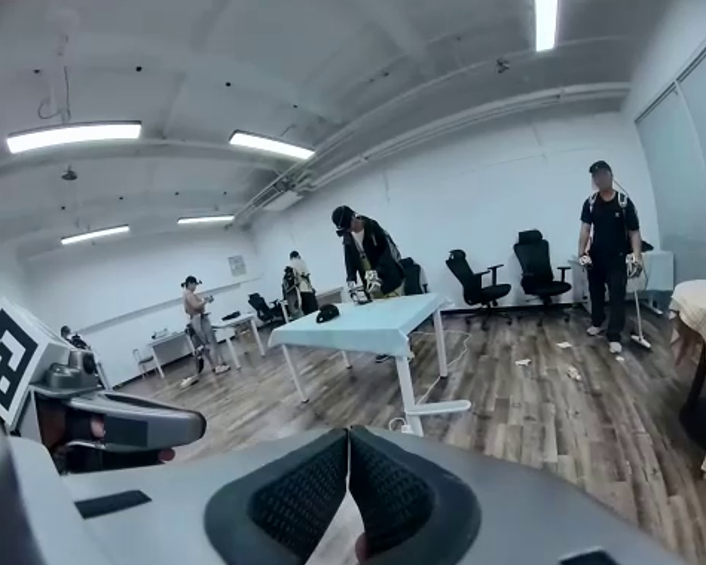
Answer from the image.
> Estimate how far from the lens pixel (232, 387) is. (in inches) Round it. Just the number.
98
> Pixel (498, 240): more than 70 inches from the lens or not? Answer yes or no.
yes
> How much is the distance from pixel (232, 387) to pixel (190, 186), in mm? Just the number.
3553
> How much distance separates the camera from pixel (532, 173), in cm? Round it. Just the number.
251
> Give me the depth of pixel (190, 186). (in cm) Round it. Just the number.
348
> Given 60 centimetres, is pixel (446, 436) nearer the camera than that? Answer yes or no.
no
